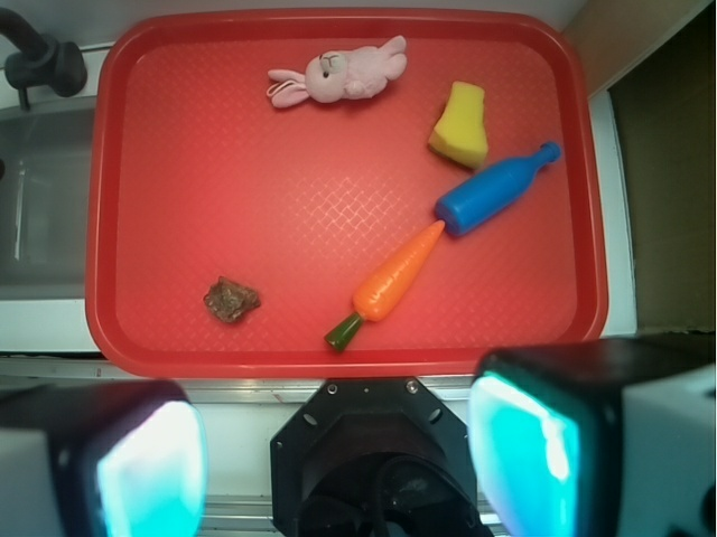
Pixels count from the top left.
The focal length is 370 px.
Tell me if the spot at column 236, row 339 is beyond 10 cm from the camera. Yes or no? yes
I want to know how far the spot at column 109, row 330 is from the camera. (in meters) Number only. 0.276
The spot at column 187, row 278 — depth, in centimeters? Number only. 28.9
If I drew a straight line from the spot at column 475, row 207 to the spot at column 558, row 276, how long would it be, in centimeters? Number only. 9.4
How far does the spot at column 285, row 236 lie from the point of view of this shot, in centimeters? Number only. 29.2
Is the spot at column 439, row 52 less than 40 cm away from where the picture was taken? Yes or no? yes
